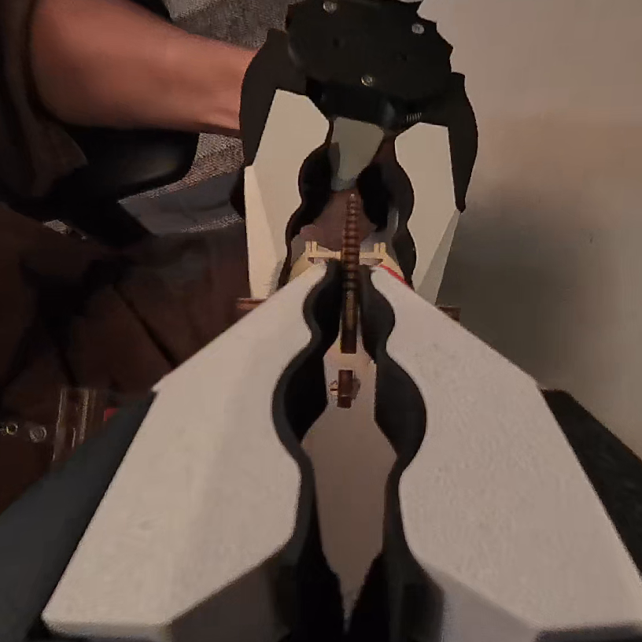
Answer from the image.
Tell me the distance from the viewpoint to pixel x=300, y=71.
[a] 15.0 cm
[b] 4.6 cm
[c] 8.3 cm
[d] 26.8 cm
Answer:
[d] 26.8 cm
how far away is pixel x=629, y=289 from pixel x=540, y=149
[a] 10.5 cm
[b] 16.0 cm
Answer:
[a] 10.5 cm
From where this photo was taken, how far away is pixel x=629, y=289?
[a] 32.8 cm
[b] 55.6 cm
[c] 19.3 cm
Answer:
[a] 32.8 cm
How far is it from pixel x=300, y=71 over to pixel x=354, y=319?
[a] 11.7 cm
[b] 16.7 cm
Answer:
[b] 16.7 cm
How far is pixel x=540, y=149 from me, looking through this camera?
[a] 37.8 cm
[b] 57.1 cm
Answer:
[a] 37.8 cm
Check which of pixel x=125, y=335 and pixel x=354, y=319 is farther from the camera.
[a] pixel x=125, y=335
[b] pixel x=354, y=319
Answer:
[a] pixel x=125, y=335
